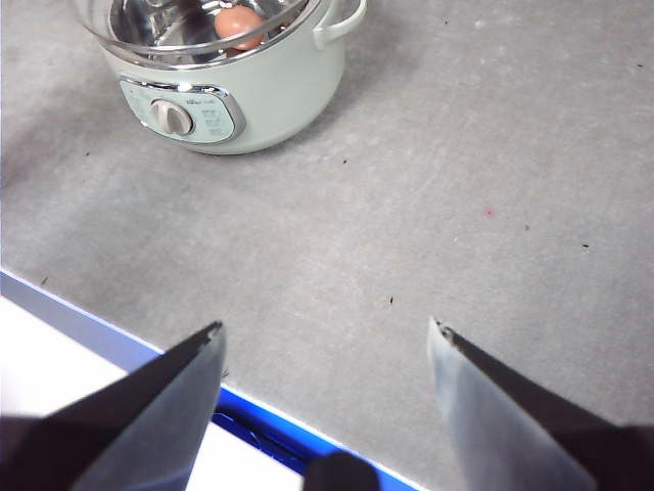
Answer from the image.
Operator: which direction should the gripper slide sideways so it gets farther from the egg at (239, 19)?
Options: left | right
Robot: right
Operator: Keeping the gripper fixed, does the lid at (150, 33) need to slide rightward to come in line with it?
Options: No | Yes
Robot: Yes
